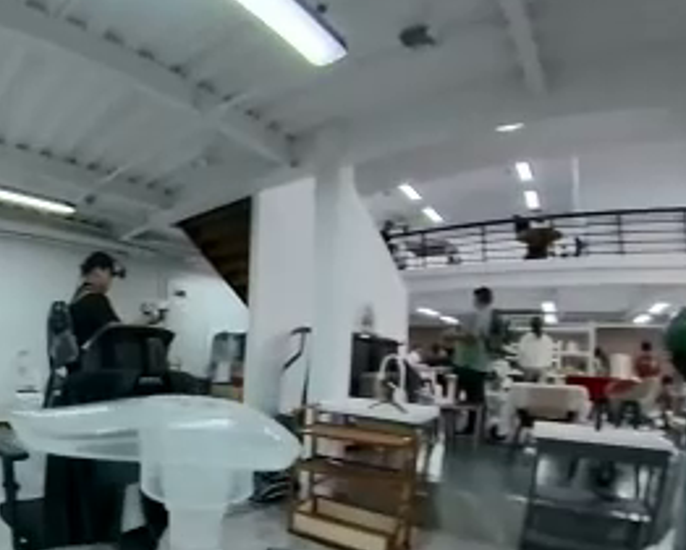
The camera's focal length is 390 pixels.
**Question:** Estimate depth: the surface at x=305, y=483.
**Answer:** 100.2 in.

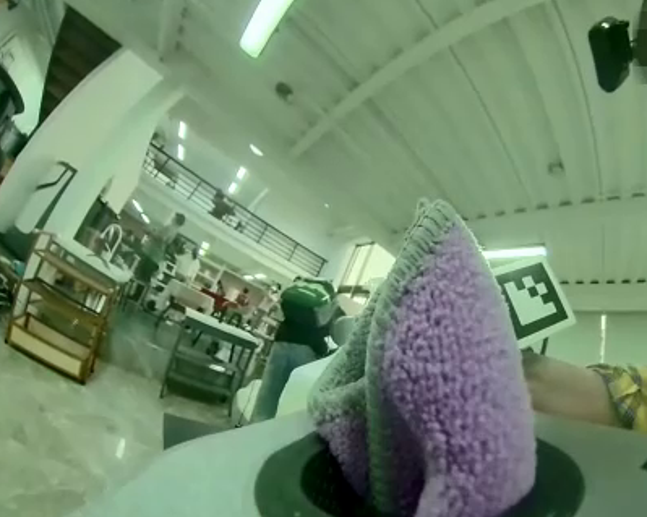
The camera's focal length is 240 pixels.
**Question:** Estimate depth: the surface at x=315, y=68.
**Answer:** 77.7 in.

